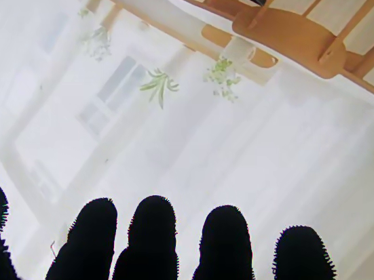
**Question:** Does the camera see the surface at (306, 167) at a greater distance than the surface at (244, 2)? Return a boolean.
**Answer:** false

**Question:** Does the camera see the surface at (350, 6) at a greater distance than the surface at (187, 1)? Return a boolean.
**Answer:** false

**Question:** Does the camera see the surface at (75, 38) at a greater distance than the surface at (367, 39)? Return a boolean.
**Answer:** true

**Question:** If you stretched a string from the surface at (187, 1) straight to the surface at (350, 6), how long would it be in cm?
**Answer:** approximately 25.4 cm

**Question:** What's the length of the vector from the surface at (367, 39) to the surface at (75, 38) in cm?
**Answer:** approximately 51.7 cm

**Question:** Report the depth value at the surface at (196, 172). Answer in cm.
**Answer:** approximately 53.9 cm

